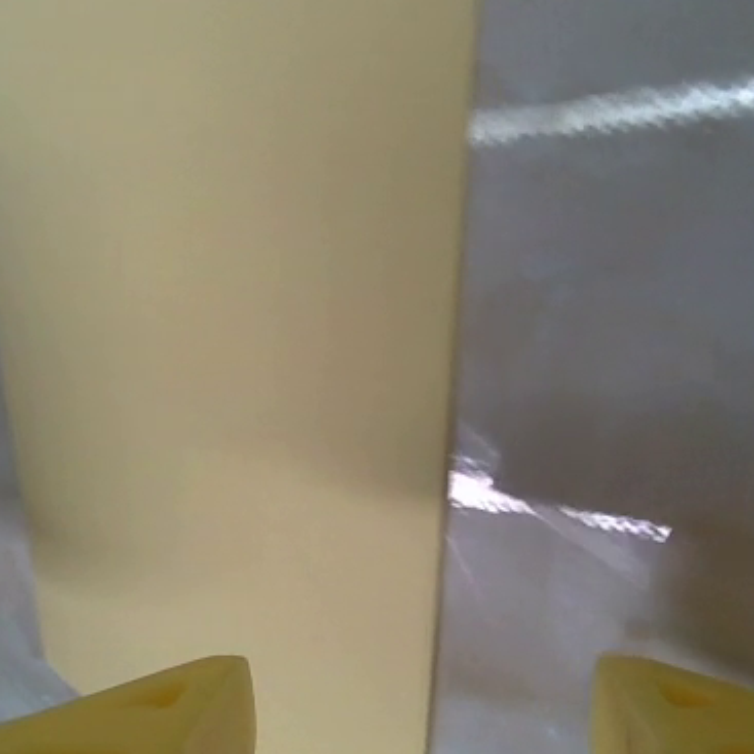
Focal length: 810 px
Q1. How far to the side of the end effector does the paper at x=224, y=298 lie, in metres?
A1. left by 0.029

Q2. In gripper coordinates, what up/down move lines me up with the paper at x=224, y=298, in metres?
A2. up by 0.032

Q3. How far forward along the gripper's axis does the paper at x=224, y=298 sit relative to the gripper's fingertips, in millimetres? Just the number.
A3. 45

